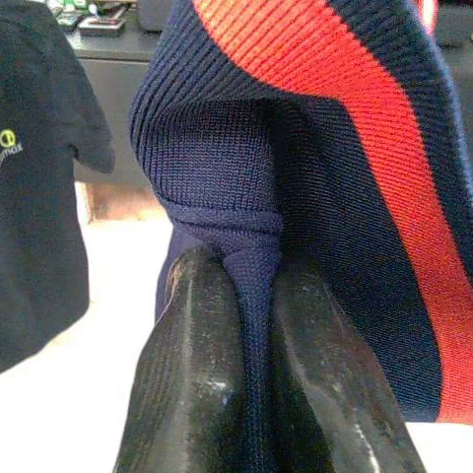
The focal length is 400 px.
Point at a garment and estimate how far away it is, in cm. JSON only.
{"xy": [297, 127], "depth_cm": 7.8}
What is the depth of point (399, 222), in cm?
7.2
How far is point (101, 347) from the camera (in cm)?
90.1
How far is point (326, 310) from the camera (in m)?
0.06
